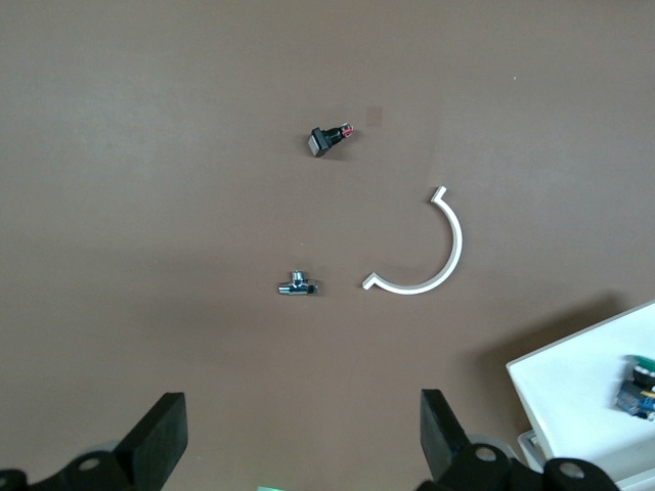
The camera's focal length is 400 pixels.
farther object (the point at <178, 408> | the drawer @ <583, 399>): The drawer @ <583, 399>
Distance (the button @ <322, 141>, the drawer @ <583, 399>): 51.7 cm
distance from camera to the button @ <322, 141>: 56.5 cm
depth reading for the point at <622, 273>: 61.2 cm
dist the point at <29, 475> to the point at <526, 309>: 89.7 cm
depth of the point at <200, 325>: 64.9 cm
the point at <433, 77> depth estimate: 58.8 cm
